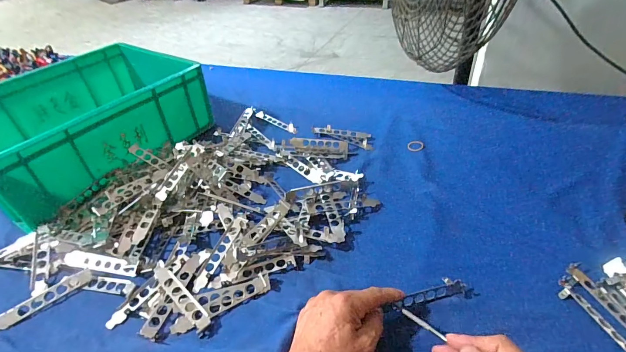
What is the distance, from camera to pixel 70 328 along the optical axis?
422mm

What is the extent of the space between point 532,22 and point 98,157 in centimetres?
114.1

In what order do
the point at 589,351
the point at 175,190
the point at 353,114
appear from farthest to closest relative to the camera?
the point at 353,114
the point at 175,190
the point at 589,351

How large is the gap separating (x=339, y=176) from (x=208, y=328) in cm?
30.5

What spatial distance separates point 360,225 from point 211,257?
224 mm

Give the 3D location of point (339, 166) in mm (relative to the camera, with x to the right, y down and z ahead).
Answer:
(50, -17, 628)

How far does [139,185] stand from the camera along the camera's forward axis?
1.816 ft

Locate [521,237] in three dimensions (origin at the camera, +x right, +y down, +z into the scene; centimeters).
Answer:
(29.0, 8.6, 47.1)

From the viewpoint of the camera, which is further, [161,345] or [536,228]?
[536,228]

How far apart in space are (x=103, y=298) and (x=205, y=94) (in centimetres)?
44.1

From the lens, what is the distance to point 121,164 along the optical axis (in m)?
0.625

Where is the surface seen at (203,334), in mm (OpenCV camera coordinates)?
(-130, 187, 399)

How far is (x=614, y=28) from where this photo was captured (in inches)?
36.02

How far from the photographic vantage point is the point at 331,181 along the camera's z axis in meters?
0.561

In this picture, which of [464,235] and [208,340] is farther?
[464,235]

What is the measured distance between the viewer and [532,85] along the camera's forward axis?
107.5 cm

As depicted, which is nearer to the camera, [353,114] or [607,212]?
[607,212]

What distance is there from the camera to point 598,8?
907mm

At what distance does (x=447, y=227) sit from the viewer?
49.4 cm

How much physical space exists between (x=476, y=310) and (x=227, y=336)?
29.7 cm

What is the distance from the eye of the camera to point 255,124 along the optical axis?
75.9 centimetres

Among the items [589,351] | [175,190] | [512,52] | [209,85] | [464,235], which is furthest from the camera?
[512,52]

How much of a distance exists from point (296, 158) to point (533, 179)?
0.408 m
